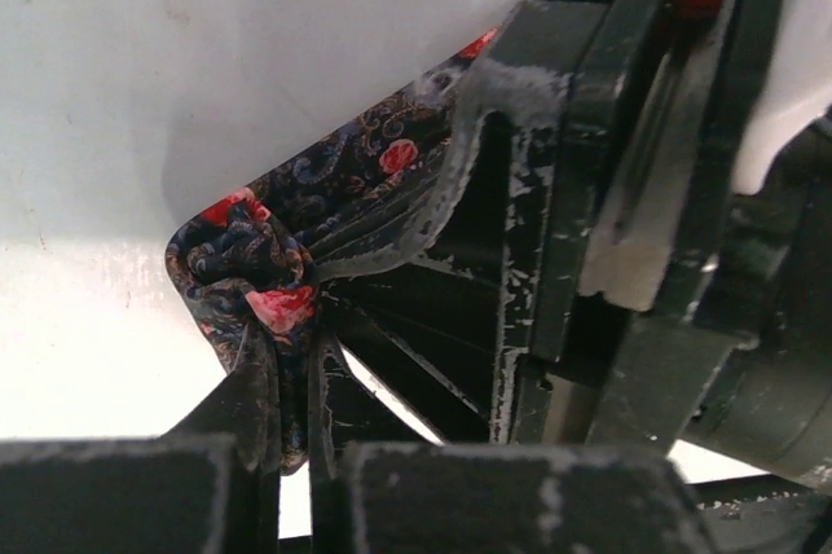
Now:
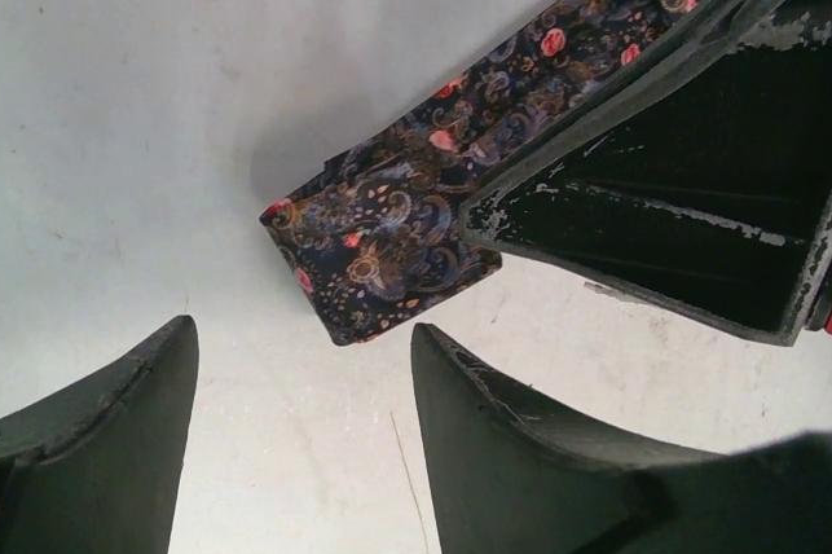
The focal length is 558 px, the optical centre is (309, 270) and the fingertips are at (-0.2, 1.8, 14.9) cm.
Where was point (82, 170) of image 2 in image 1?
out of view
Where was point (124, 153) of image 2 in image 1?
[37, 126]
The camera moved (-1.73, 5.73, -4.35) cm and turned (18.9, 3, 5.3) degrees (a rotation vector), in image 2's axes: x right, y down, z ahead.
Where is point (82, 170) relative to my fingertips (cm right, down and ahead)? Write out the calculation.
Same point in image 1: out of view, so can't triangulate
Depth ≈ 18.5 cm
Right of the camera = (x - centre x) × depth / focal length = (82 - 309) × 18.5 / 558 = -7.5 cm
Down from the camera = (y - centre y) × depth / focal length = (170 - 270) × 18.5 / 558 = -3.3 cm
From the fingertips = (right, down, depth) - fingertips = (-7.5, -3.3, 18.5) - (-0.2, 1.8, 14.9) = (-7.3, -5.1, 3.6) cm
Would the fingertips close on that exact spot? no
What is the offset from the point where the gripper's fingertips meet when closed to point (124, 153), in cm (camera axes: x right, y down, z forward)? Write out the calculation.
Same point in image 1: (37, 126)
Lens distortion: small
Corrected for the turn = (37, 126) rotated by (-18.9, -3, -5.3) degrees = (3, 339)
Parallax in y = 339 - 153 = 186 px
Pixels from centre = 339 - 270 = 69 px
Depth = (focal length × move down - pixels from centre × move ahead) / parallax = (558 × 5.73 - 69 × (-4.35)) / 186 = (3197.34 - (-300.15)) / 186 = 3497.49 / 186 = 18.8 cm
Right of the camera = (x - centre x) × depth / focal length = (124 - 309) × 18.8 / 558 = -6.2 cm
Down from the camera = (y - centre y) × depth / focal length = (153 - 270) × 18.8 / 558 = -3.9 cm
From the fingertips = (right, down, depth) - fingertips = (-6.2, -3.9, 18.8) - (-0.2, 1.8, 14.9) = (-6.0, -5.7, 3.9) cm
Would the fingertips close on that exact spot? no
